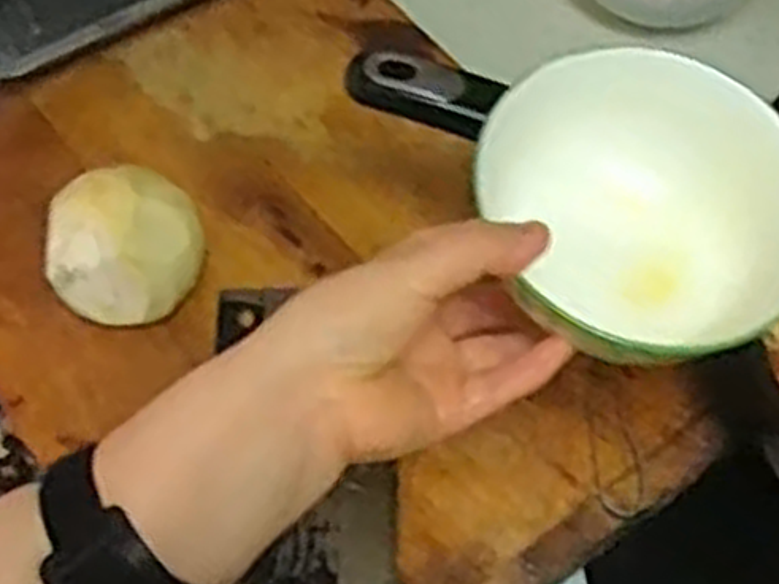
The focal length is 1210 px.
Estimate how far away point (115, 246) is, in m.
0.649
